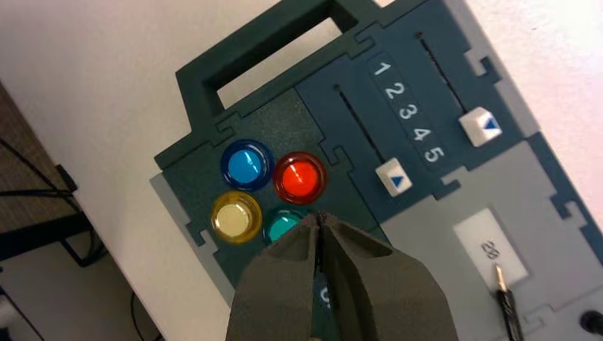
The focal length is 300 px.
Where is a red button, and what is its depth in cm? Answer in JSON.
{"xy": [299, 178], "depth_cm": 17.7}
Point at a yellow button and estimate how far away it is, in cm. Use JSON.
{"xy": [237, 217], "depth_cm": 18.1}
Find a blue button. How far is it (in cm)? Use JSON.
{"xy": [246, 163], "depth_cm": 17.8}
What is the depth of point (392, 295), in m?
0.071
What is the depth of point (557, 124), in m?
0.255
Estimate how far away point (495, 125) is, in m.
0.162
